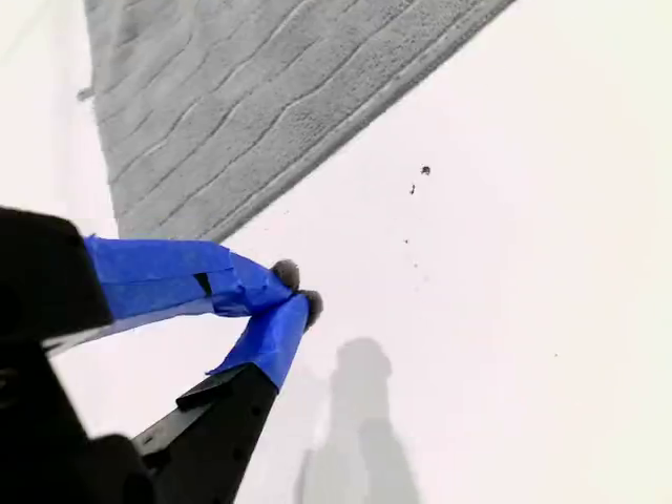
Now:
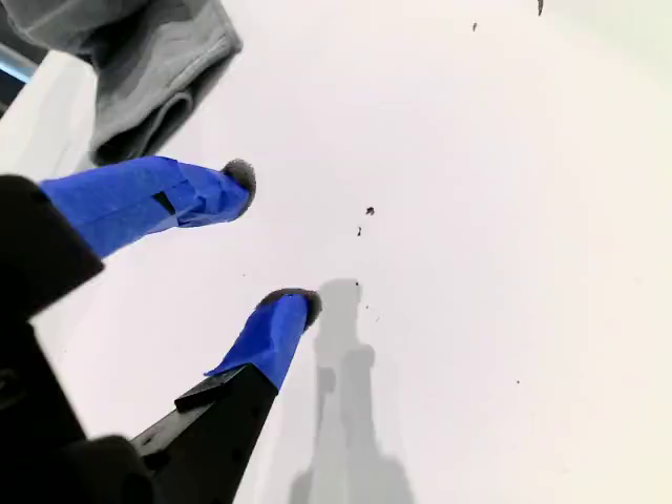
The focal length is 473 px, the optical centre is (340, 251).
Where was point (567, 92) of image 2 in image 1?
[658, 76]
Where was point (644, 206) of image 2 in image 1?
out of view
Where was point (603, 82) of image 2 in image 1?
out of view
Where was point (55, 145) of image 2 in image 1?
[63, 20]
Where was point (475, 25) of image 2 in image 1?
out of view
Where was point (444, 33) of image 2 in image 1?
out of view
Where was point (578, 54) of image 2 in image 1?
out of view
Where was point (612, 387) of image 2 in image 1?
[651, 364]
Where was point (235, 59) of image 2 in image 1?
out of view
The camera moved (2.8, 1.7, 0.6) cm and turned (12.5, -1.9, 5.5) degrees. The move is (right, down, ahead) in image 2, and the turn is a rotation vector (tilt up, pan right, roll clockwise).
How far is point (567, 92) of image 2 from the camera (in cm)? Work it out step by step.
Same point in image 1: (658, 76)
Lens distortion: small
Without the rotation = (658, 76) rotated by (-12.5, 1.9, -5.5) degrees = (648, 155)
Shift in x = 648 - 567 = 81 px
Pixels from centre = 648 - 340 = 308 px
Depth = (focal length * move right - pixels from centre * move ahead) / shift = (473 * 2.8 - 308 * 0.6) / 81 = (1324.4 - 184.8) / 81 = 1139.6 / 81 = 14.1 cm
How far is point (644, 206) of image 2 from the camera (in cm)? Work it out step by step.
Same point in image 1: out of view, so can't triangulate
Depth by eye ≈ 11.6 cm
